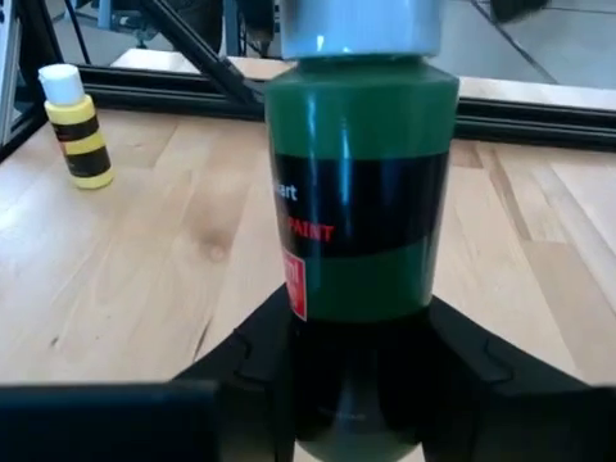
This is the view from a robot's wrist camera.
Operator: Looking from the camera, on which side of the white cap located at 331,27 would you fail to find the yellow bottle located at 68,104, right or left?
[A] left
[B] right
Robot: [B]
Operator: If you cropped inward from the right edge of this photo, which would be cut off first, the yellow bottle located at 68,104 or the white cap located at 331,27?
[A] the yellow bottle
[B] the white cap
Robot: [B]
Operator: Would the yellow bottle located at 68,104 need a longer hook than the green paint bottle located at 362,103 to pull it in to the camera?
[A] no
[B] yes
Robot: [B]
